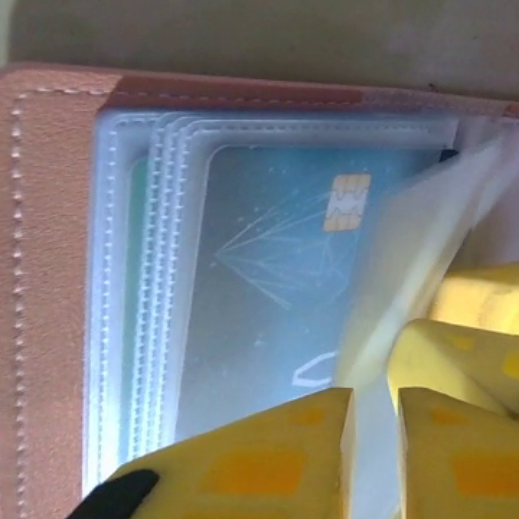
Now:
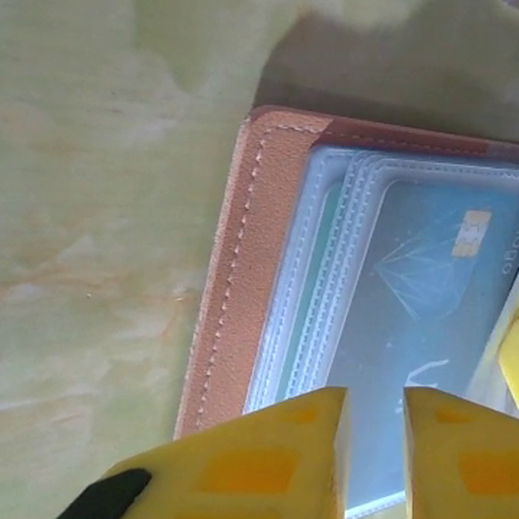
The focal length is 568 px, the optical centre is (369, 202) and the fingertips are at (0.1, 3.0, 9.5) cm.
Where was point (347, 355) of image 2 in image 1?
[201, 361]
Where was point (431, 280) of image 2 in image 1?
[302, 262]
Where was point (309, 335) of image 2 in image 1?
[144, 344]
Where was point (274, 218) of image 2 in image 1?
[65, 209]
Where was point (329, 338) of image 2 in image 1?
[170, 345]
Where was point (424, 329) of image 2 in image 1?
[305, 319]
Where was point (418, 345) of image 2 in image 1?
[301, 337]
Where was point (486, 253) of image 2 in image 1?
[373, 223]
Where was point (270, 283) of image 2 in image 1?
[80, 289]
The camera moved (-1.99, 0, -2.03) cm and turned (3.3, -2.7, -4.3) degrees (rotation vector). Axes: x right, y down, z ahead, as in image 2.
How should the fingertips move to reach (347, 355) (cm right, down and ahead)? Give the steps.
Match in image 1: (201, 361)
Lens distortion: small
Without the rotation = (201, 361) rotated by (-3.3, 2.7, 4.3) degrees = (214, 382)
Disparity in x = 214 − 347 = -133 px
Pixels from centre = 214 − 369 = -155 px
Depth = (focal length × move right − pixels from centre × move ahead) / disparity = (568 × (-1.99) − (-155) × (-2.03)) / (-133) = (-1130.32 − 314.65) / (-133) = -1444.97 / (-133) = 10.9 cm
Right of the camera = (x − centre x) × depth / focal length = (347 − 369) × 10.9 / 568 = -0.4 cm
Down from the camera = (y − centre y) × depth / focal length = (355 − 202) × 10.9 / 568 = 2.9 cm
Offset = (right, down, depth) − fingertips = (-0.4, 2.9, 10.9) − (0.1, 3.0, 9.5) = (-0.5, -0.1, 1.4) cm
Between the fingers? maybe
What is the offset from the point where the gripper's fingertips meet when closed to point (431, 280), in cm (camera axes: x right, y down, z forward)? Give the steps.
Match in image 1: (302, 262)
Lens distortion: small
Without the rotation = (302, 262) rotated by (-3.3, 2.7, 4.3) degrees = (323, 291)
Disparity in x = 323 − 431 = -108 px
Pixels from centre = 323 − 369 = -46 px
Depth = (focal length × move right − pixels from centre × move ahead) / disparity = (568 × (-1.99) − (-46) × (-2.03)) / (-108) = (-1130.32 − 93.38) / (-108) = -1223.7 / (-108) = 11.3 cm
Right of the camera = (x − centre x) × depth / focal length = (431 − 369) × 11.3 / 568 = 1.2 cm
Down from the camera = (y − centre y) × depth / focal length = (280 − 202) × 11.3 / 568 = 1.6 cm
Offset = (right, down, depth) − fingertips = (1.2, 1.6, 11.3) − (0.1, 3.0, 9.5) = (1.1, -1.4, 1.8) cm
Between the fingers? no
